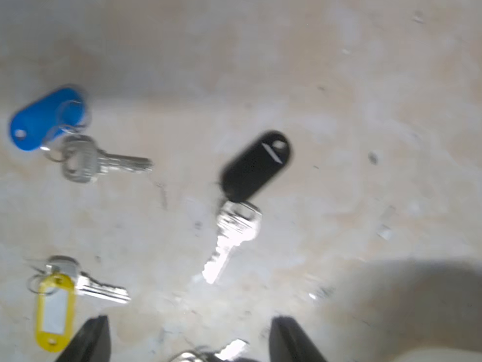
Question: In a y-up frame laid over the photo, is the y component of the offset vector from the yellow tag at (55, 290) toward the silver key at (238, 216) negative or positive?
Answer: positive

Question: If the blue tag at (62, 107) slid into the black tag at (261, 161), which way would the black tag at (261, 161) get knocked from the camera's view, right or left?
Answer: right

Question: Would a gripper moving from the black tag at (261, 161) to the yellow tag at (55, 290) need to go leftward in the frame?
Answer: yes

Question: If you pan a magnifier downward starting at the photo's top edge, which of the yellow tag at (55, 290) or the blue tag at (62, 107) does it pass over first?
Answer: the blue tag

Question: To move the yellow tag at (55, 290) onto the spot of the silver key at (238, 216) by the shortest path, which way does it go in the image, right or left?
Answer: right

